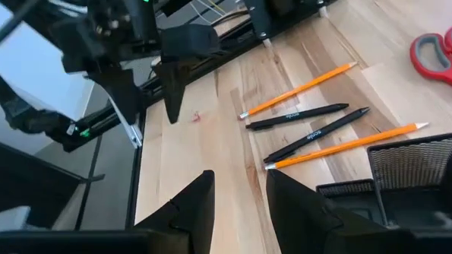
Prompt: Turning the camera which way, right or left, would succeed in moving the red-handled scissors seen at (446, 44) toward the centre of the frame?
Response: right

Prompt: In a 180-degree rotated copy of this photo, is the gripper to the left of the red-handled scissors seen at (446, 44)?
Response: no

